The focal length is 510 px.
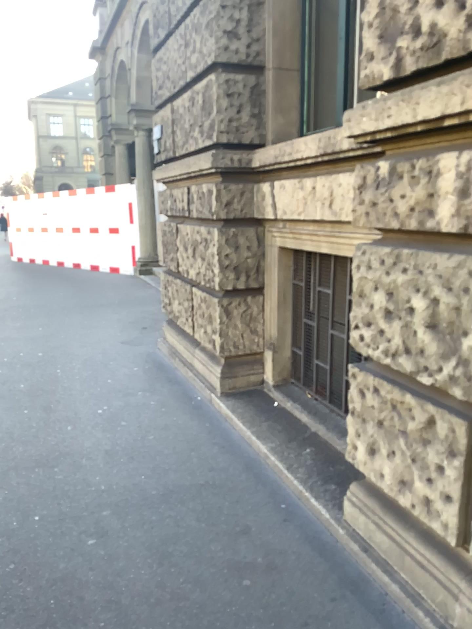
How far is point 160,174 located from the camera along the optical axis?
15.4 ft

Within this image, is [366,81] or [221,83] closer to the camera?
[366,81]

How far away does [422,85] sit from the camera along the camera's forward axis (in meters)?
1.61

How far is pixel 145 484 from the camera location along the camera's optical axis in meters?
2.82

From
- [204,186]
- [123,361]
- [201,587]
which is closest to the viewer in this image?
[201,587]

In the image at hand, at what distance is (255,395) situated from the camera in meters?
3.80

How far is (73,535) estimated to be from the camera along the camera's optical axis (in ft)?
7.89

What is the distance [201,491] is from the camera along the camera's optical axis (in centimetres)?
272

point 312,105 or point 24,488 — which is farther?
point 312,105

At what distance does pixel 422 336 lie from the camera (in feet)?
5.74

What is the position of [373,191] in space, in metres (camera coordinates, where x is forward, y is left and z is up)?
(1.92, -0.52, 0.43)

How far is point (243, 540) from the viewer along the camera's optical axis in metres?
2.31

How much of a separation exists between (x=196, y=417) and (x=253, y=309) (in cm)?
88

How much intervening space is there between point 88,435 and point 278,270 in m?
1.72

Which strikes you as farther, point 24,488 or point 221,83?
point 221,83

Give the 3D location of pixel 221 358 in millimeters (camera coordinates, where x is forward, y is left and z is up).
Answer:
(3898, 104, -388)

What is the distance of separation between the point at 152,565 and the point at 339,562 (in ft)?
2.57

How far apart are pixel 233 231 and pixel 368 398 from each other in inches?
77.2

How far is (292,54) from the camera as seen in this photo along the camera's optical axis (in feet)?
11.6

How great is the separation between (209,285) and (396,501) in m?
2.28

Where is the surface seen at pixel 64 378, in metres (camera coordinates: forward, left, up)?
(4.53, 1.51, -0.62)

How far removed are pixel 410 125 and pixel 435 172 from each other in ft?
0.61

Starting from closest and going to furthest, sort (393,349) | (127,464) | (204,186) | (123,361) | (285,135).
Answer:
(393,349) → (127,464) → (285,135) → (204,186) → (123,361)
